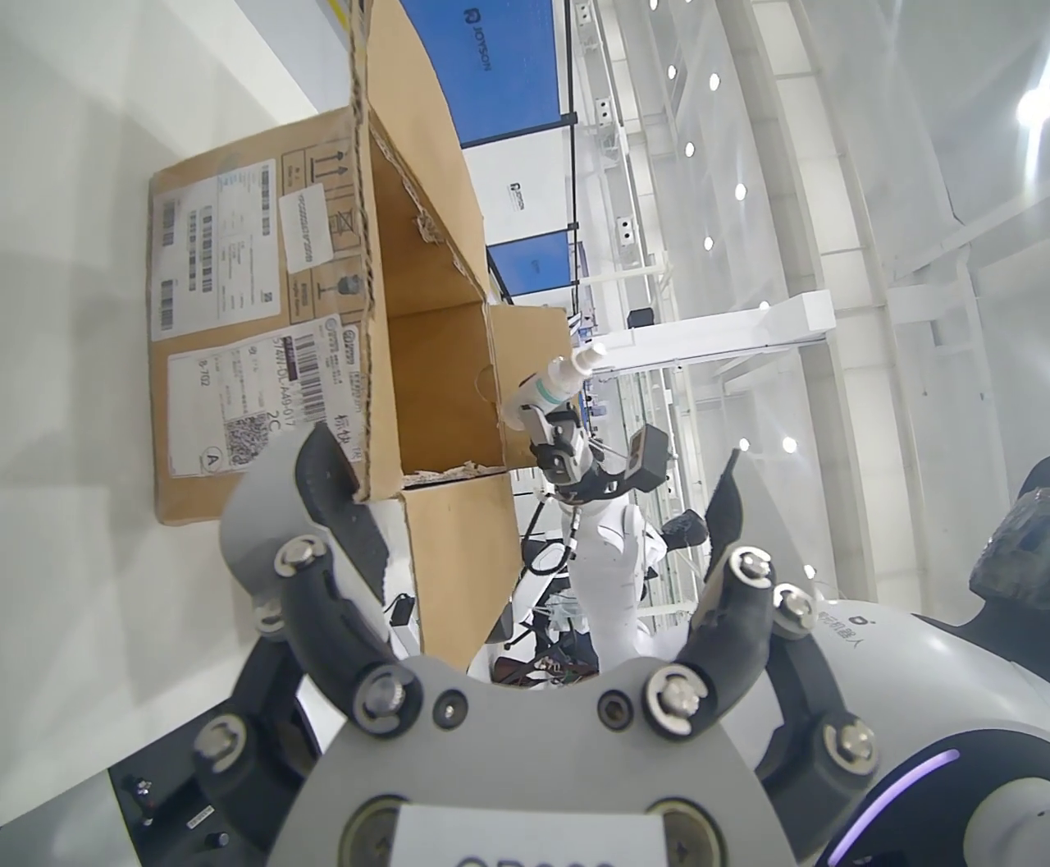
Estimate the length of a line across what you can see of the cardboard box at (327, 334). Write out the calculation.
True size ≈ 42.0 cm
Opposite edges: (151, 340), (566, 328)
Size in the image = √((566 - 151)² + (340 - 328)²) = 415 px
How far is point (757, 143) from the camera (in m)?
4.523
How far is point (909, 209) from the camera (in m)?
3.497
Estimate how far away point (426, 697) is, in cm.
6.0
